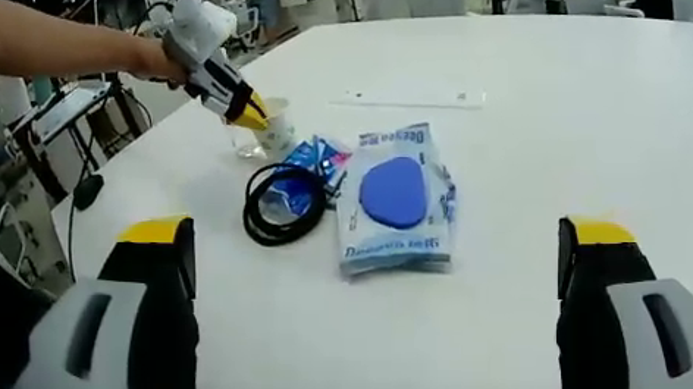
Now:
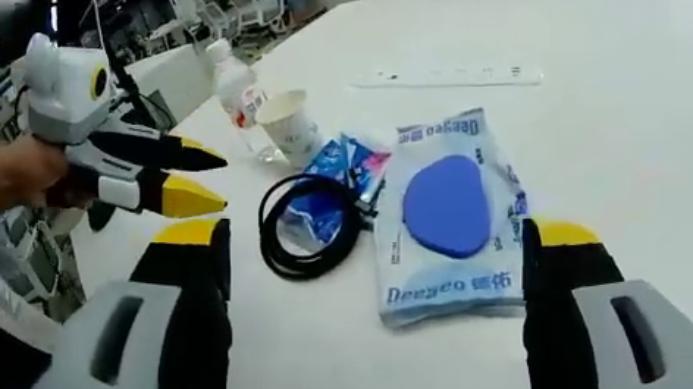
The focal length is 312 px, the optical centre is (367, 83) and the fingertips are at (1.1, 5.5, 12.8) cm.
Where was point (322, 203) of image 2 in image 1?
[296, 185]
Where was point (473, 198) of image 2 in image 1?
[415, 188]
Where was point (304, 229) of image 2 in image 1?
[282, 205]
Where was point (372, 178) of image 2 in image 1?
[336, 170]
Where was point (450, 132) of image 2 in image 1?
[400, 140]
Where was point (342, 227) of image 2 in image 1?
[311, 205]
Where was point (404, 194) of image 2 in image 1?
[361, 183]
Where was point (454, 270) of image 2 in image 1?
[397, 236]
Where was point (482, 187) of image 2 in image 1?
[422, 180]
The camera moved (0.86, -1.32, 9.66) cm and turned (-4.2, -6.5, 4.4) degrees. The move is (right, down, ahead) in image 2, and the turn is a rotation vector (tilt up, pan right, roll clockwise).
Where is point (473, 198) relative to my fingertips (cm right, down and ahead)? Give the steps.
Same point in image 1: (415, 188)
Lens distortion: too large to triangulate
Estimated depth ≈ 26.6 cm
Right of the camera ≈ 9.9 cm
Down from the camera ≈ 10.8 cm
From the fingertips = (right, down, depth) − fingertips = (9.9, 10.8, 26.6) − (1.1, 5.5, 12.8) = (8.8, 5.3, 13.8) cm
Would closing now pinch that exact spot? no
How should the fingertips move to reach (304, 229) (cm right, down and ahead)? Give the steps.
Same point in image 1: (282, 205)
Lens distortion: significant, but it mostly cancels in the depth
With the camera's turn undone = (282, 205) rotated by (4.2, 6.5, -4.4) degrees = (329, 181)
Disparity in y = 181 − 229 = -48 px
Pixels from centre = 181 − 83 = 98 px
Depth = (focal length × move down − pixels from centre × move ahead) / disparity = (312 × (-1.32) − 98 × 9.66) / (-48) = (-411.84 − 946.68) / (-48) = -1358.52 / (-48) = 28.3 cm
Right of the camera ≈ -6.3 cm
Down from the camera ≈ 14.7 cm
From the fingertips = (right, down, depth) − fingertips = (-6.3, 14.7, 28.3) − (1.1, 5.5, 12.8) = (-7.4, 9.2, 15.5) cm
Would closing now pinch that exact spot? no
